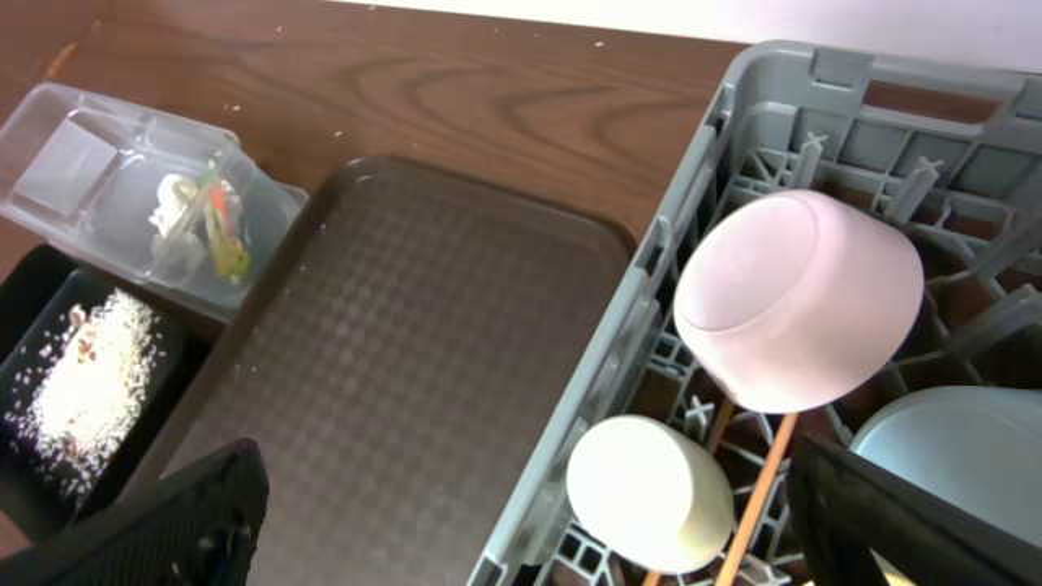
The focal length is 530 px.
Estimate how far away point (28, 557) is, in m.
0.061
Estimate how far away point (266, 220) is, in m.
0.479
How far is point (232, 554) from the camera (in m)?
0.085
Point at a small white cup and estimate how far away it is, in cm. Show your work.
Position in the image: (798, 300)
Endpoints: (717, 379), (876, 220)
Span in the image = √((876 - 717)² + (379 - 220)²) = 225 px
Real span ≈ 10.2 cm
Depth = focal length × real span / span in the image = 530 × 10.2 / 225 = 24.0 cm
